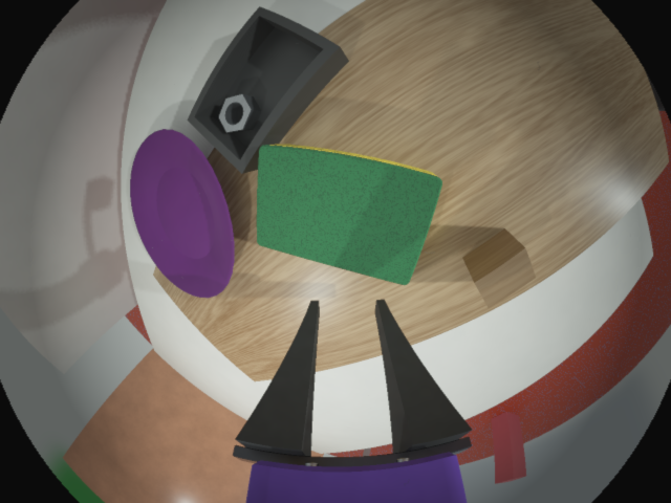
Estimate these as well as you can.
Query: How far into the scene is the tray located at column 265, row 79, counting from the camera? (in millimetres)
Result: ~118 millimetres.
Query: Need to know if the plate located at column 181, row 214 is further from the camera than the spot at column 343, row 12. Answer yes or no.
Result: Yes.
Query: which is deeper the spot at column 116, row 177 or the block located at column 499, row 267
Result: The spot at column 116, row 177.
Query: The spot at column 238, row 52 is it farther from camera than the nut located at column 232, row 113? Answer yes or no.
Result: No.
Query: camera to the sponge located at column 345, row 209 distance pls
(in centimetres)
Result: ~12.0 centimetres.
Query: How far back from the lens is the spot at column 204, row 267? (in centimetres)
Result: ~20.9 centimetres.
